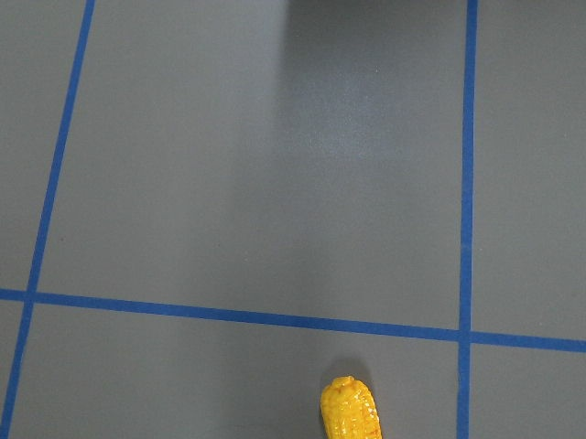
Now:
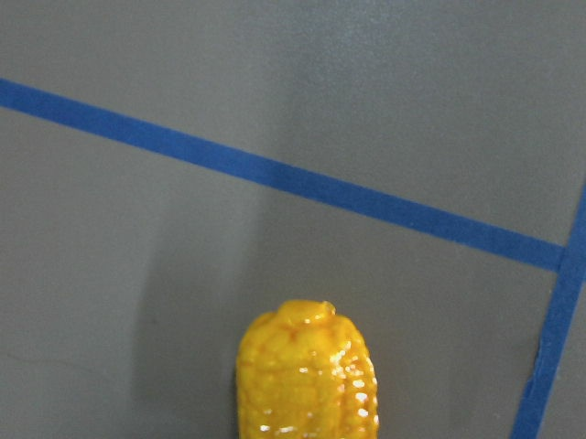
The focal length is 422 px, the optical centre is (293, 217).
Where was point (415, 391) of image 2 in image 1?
[409, 407]
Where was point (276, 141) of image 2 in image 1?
[326, 309]
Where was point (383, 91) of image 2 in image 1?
[365, 280]
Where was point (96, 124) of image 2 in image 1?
[252, 318]
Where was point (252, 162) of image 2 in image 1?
[318, 320]
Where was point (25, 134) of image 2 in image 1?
[224, 328]
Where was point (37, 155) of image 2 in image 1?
[230, 335]
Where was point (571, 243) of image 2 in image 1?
[460, 328]
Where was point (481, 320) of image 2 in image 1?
[430, 369]
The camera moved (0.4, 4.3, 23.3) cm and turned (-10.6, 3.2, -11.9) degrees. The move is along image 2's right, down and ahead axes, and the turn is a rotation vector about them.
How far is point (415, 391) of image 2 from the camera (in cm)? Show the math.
Same point in image 1: (409, 407)
Lens distortion: small
Without the rotation = (409, 407) rotated by (10.6, -3.2, 11.9) degrees = (347, 334)
Shift in x = 347 - 415 = -68 px
Pixels from centre = 347 - 293 = 54 px
Depth = (focal length × move right - pixels from centre × move ahead) / shift = (422 × 0.4 - 54 × 23.3) / (-68) = (168.8 - 1258.2) / (-68) = -1089.4 / (-68) = 16.0 cm
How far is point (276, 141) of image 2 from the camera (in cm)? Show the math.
Same point in image 1: (326, 309)
Lens distortion: small
Without the rotation = (326, 309) rotated by (10.6, -3.2, 11.9) degrees = (291, 232)
Shift in y = 232 - 141 = 91 px
Pixels from centre = 232 - 217 = 15 px
Depth = (focal length × move down - pixels from centre × move ahead) / shift = (422 × 4.3 - 15 × 23.3) / 91 = (1814.6 - 349.5) / 91 = 1465.1 / 91 = 16.1 cm
